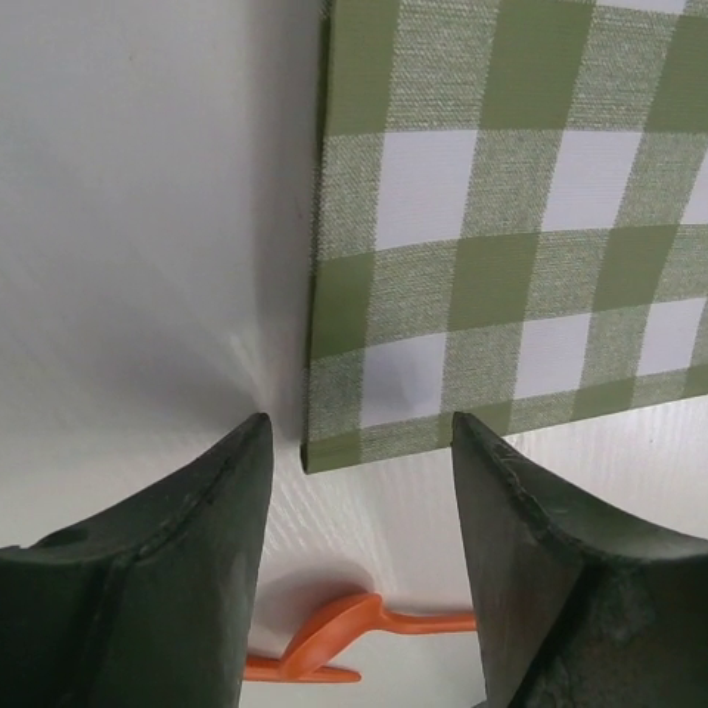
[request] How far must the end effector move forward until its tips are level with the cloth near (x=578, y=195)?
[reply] Around 4.1 centimeters forward.
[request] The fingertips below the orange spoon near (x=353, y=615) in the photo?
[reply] No.
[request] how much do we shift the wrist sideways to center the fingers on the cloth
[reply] That's 5.5 centimeters right.
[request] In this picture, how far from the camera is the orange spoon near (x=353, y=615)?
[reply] That's 19.8 centimeters.
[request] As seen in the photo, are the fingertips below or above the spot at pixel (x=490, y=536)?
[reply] The fingertips appear above the spot at pixel (x=490, y=536) in the photo.
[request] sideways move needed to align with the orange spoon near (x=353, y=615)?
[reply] Looks like 0.3 centimeters left.
